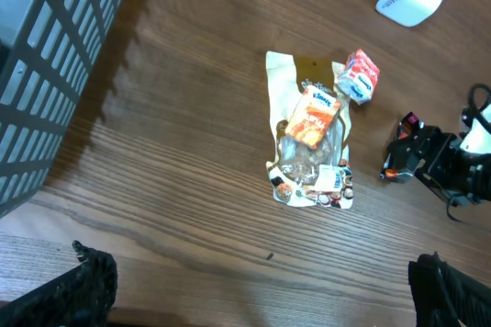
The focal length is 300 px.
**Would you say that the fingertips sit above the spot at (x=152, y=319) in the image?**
Yes.

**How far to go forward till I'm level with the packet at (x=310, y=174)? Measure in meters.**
Something like 0.314 meters.

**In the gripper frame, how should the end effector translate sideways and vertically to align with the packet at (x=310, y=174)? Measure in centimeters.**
Move the gripper 6.6 centimeters to the right and 12.9 centimeters down.

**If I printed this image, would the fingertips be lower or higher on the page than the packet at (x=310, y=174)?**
The fingertips are lower in the image.

